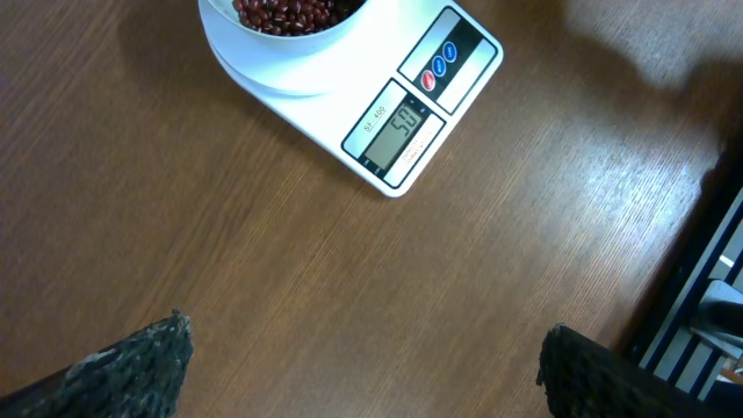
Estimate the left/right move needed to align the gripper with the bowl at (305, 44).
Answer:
0.042 metres to the left
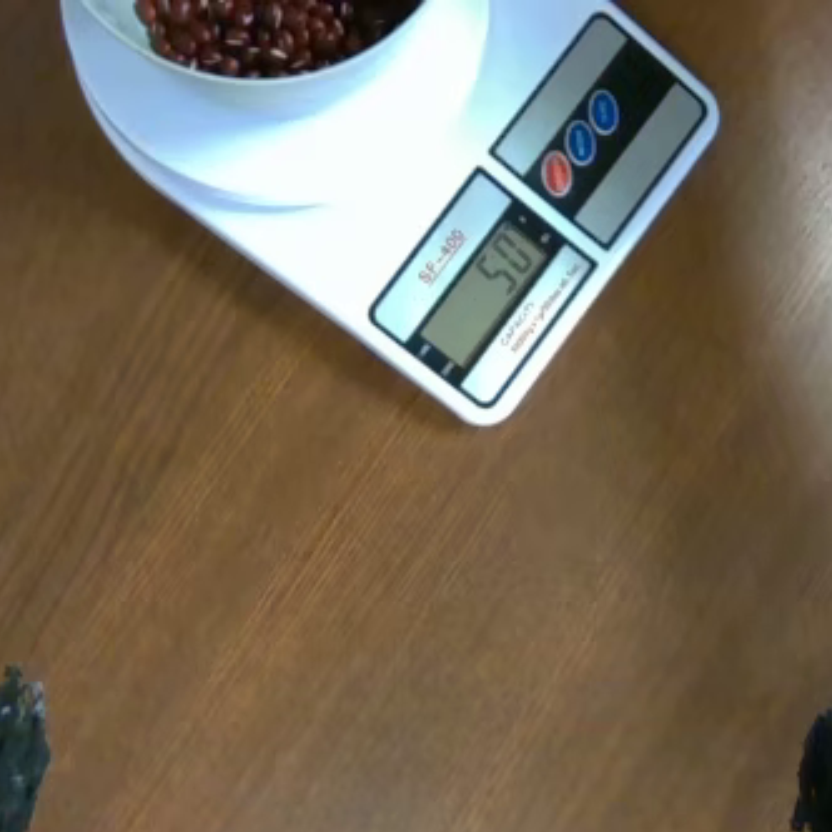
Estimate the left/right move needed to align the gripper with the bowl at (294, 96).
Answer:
0.042 metres to the left
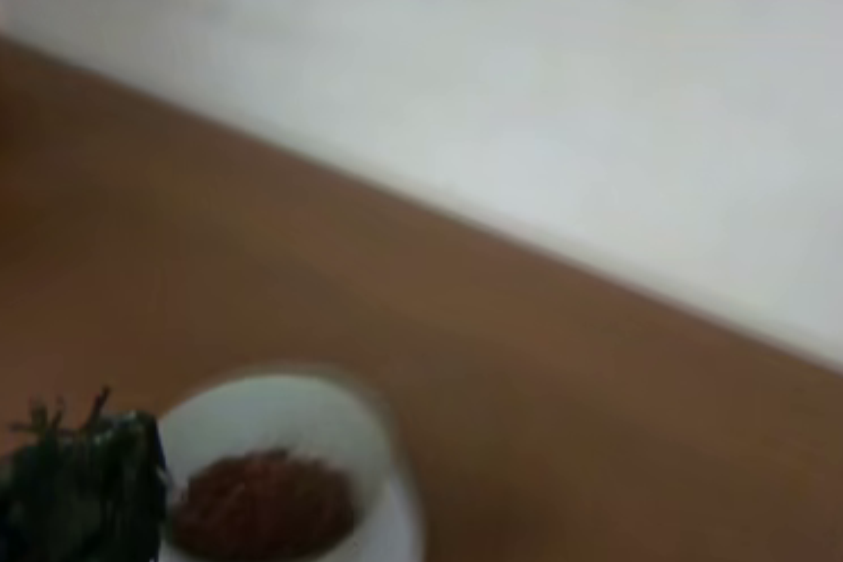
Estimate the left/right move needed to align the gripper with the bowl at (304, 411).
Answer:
0.124 metres to the left
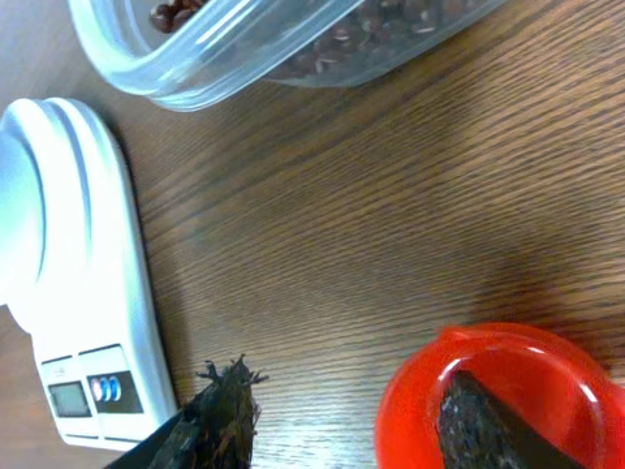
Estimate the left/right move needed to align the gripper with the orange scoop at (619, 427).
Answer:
0.061 metres to the right
